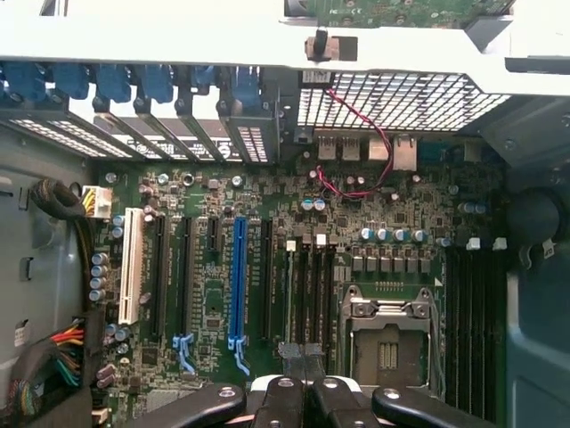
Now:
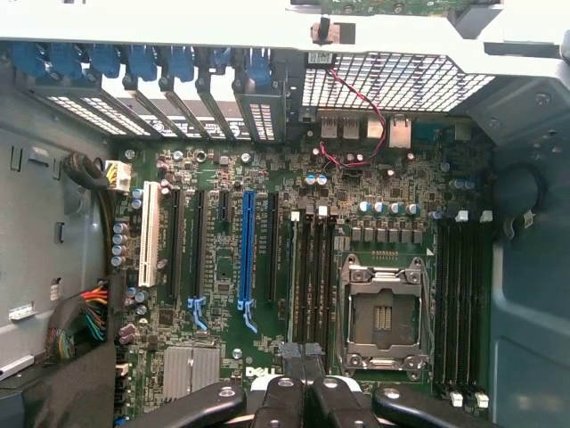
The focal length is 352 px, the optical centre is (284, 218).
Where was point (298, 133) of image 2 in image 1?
[294, 154]
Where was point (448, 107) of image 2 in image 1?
[457, 126]
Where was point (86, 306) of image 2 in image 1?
[57, 350]
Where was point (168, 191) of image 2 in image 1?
[152, 218]
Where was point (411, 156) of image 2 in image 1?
[416, 178]
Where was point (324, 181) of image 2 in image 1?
[322, 206]
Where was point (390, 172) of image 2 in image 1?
[394, 196]
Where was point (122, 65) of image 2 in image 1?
[92, 85]
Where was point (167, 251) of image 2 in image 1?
[151, 283]
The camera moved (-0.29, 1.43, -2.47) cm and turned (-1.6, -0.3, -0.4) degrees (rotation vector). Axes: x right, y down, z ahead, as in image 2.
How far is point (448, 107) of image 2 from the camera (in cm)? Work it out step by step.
Match in image 1: (457, 126)
Lens distortion: small
Without the rotation = (457, 126) rotated by (1.6, 0.3, 0.4) degrees = (461, 116)
Disparity in x = 461 − 448 = 13 px
Pixels from centre = 461 − 284 = 177 px
Depth = (focal length × move right − pixels from centre × move ahead) / disparity = (352 × (-0.29) − 177 × (-2.47)) / 13 = (-102.08 − (-437.19)) / 13 = 335.11 / 13 = 25.8 cm
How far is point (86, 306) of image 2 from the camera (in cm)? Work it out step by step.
Match in image 1: (57, 350)
Lens distortion: small
Without the rotation = (57, 350) rotated by (1.6, 0.3, 0.4) degrees = (61, 337)
Disparity in y = 337 − 306 = 31 px
Pixels from centre = 337 − 218 = 119 px
Depth = (focal length × move down − pixels from centre × move ahead) / disparity = (352 × 1.43 − 119 × (-2.47)) / 31 = (503.36 − (-293.93)) / 31 = 797.29 / 31 = 25.7 cm
